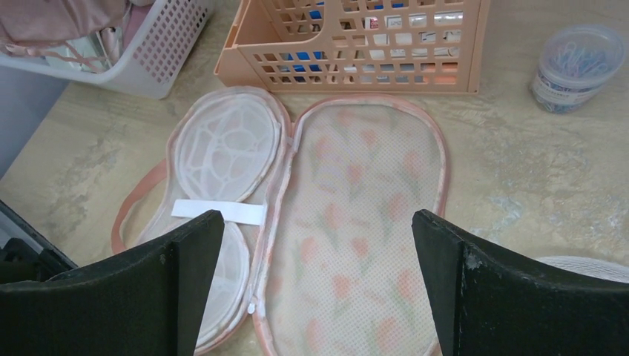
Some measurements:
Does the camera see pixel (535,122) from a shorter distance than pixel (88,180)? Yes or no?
Yes.
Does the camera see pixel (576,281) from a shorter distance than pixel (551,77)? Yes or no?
Yes.
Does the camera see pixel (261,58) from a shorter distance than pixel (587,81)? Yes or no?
No.
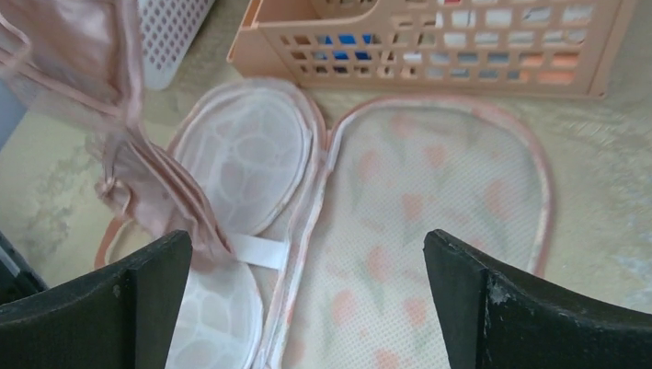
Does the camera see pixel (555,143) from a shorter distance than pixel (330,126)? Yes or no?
Yes.
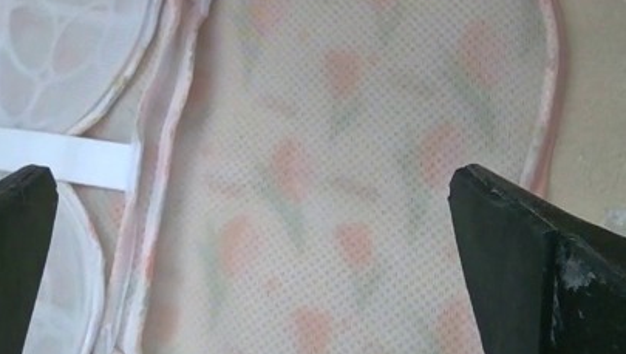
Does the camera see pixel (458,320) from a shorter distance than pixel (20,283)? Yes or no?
No.
